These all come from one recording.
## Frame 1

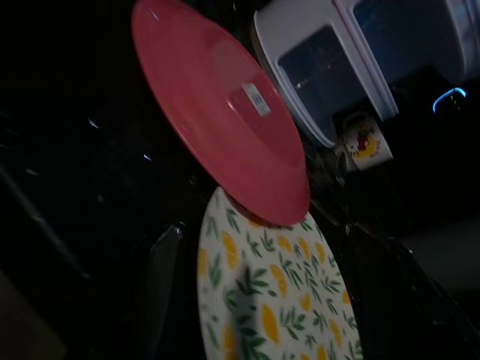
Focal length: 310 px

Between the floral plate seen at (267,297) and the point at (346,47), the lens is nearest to the floral plate seen at (267,297).
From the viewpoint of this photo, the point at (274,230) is 22.5 cm away.
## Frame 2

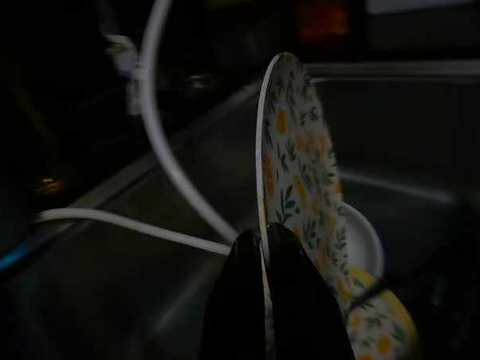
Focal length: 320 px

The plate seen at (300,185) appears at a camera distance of 18.0 cm.
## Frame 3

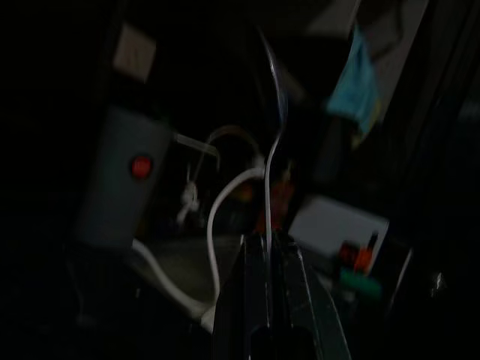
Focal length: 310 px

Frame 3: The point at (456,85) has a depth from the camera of 98.6 cm.
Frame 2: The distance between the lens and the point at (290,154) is 17.4 cm.
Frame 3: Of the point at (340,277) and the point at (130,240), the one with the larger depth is the point at (340,277).
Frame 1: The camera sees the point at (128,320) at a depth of 6.7 cm.
